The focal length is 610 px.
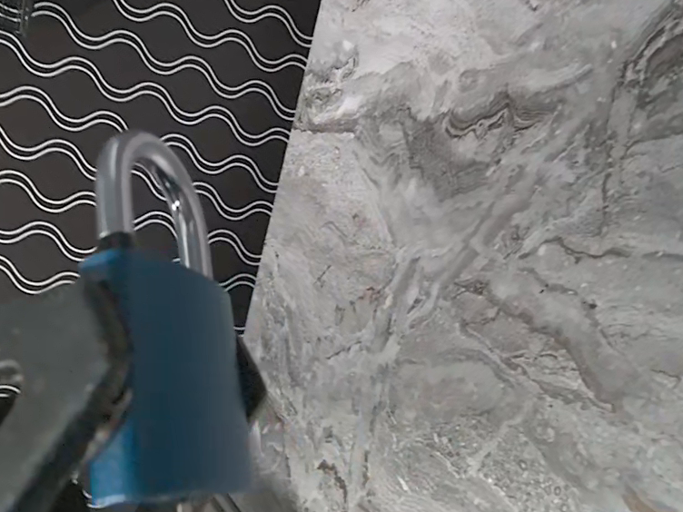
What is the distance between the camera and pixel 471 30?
0.432 m

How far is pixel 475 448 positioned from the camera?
1.164 ft

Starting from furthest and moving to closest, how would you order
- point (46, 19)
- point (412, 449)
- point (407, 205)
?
point (46, 19) > point (407, 205) > point (412, 449)

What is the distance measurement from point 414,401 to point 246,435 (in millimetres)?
308

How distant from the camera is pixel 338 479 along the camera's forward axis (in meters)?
0.448

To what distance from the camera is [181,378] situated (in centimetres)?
9.0

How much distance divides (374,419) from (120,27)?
450 mm

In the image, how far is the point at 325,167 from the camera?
0.561m

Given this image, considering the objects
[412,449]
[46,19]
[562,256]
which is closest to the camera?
[562,256]

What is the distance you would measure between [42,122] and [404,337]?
41.2cm

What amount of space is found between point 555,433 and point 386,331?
0.144 meters

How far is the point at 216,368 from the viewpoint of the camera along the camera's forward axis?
3.90 inches

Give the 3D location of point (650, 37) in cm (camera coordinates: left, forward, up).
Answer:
(-13.7, 32.4, 9.5)

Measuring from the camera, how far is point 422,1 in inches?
19.18

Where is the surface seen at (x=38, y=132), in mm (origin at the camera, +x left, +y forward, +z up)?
(309, 568, 119)

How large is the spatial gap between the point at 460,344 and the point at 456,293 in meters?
0.030

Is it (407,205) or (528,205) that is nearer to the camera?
(528,205)

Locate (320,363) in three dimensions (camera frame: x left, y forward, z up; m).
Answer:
(0.022, 0.500, -0.081)

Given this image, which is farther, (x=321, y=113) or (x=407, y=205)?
(x=321, y=113)

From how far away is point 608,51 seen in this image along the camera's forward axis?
341mm

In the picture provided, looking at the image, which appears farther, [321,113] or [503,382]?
[321,113]

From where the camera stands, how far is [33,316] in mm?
80

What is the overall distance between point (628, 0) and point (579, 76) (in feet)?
0.123
